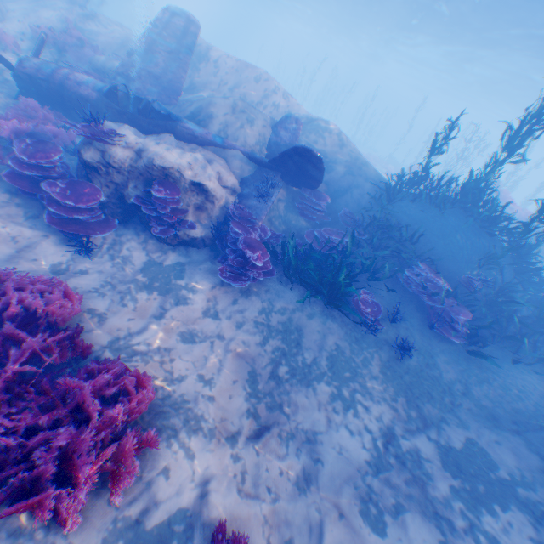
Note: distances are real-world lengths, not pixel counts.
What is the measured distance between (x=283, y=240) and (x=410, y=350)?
4.91 m

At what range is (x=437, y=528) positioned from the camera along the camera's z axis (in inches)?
161

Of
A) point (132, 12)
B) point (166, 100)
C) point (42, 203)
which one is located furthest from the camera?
point (132, 12)

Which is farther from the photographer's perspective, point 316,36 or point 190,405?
point 316,36

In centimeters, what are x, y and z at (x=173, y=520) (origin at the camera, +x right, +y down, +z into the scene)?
(-120, 303, 332)

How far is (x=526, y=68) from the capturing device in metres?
25.2

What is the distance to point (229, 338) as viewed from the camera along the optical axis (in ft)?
21.1

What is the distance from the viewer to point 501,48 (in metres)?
24.0

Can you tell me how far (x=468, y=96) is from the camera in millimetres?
43594

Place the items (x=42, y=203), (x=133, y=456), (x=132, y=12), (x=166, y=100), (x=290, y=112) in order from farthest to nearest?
(x=132, y=12)
(x=290, y=112)
(x=166, y=100)
(x=42, y=203)
(x=133, y=456)

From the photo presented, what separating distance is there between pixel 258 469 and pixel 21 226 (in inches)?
283

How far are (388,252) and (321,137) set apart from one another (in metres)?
6.30

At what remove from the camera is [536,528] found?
4.24 m

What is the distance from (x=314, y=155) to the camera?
8.25 meters

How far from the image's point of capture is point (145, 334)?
560cm

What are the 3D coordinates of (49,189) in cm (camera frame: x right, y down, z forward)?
(-510, -190, 625)

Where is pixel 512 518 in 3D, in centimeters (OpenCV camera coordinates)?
(382, 390, 432)

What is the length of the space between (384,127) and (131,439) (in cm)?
6003

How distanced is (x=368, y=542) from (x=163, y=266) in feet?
22.0

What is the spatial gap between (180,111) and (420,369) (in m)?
11.3

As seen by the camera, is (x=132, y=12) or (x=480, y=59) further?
(x=132, y=12)

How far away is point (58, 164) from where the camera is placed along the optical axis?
682 cm
